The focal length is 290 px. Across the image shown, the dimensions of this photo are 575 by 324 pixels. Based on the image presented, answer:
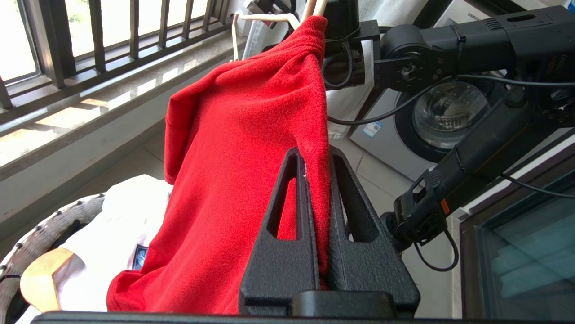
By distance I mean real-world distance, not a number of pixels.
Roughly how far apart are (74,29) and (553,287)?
6.191ft

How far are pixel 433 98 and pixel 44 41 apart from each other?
1589mm

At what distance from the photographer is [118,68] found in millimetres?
923

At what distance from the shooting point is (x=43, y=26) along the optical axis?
66.2 cm

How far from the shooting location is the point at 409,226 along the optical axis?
554 mm

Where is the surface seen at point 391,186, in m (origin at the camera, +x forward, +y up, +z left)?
(1.619, -0.113, -0.578)

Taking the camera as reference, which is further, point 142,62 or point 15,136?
point 142,62

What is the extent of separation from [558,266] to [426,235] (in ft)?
3.497

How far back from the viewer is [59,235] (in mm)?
609

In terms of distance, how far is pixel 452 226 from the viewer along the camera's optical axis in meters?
1.652

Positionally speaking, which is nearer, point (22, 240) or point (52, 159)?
point (22, 240)

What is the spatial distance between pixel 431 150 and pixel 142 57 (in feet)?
4.465

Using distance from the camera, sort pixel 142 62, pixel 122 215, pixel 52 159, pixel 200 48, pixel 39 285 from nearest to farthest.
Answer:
1. pixel 39 285
2. pixel 122 215
3. pixel 52 159
4. pixel 142 62
5. pixel 200 48

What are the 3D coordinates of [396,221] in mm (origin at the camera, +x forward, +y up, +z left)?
(589, -112, -221)

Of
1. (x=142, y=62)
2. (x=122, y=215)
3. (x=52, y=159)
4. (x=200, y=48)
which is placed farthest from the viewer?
(x=200, y=48)

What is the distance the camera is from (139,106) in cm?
101.0

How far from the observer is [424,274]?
1.360 metres

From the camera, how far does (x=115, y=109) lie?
2.929 feet

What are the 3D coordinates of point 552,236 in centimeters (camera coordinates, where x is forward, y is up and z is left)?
(124.7, -30.4, -114.4)

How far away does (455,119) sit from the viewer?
1551mm

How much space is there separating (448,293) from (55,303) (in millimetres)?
1469

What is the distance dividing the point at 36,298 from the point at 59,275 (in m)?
0.044

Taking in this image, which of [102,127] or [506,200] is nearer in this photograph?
[102,127]
